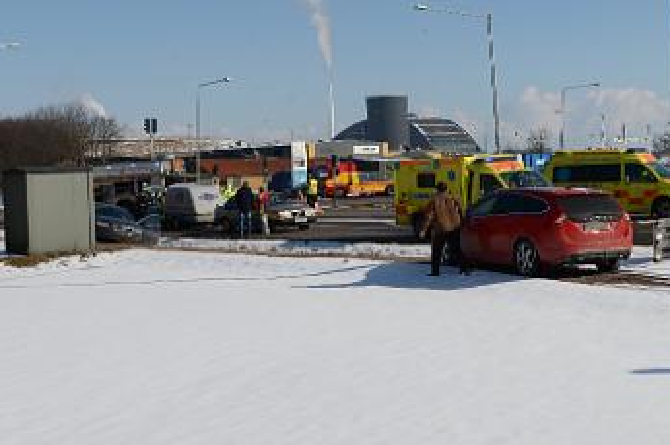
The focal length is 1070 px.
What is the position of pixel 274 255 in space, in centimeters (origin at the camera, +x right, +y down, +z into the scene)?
(-136, 76, 2562)

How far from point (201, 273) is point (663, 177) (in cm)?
1285

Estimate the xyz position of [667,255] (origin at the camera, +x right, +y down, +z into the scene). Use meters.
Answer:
(6.33, 0.65, 19.87)

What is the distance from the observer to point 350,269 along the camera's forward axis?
21200mm

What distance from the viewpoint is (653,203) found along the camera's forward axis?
2797 cm

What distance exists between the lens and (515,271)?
60.3 ft

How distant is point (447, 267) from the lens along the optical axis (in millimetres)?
20201

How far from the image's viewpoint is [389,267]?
2082 centimetres

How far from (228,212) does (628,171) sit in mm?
13904

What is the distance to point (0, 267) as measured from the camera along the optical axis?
85.8 feet

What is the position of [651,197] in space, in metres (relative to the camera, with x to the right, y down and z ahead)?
(8.52, -0.66, 28.05)

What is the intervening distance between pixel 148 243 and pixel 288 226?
6.06 metres

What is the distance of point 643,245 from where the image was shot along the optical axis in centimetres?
2294

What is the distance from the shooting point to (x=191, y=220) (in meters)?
39.5

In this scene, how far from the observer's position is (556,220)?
1743 centimetres

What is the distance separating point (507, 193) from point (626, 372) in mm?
9113
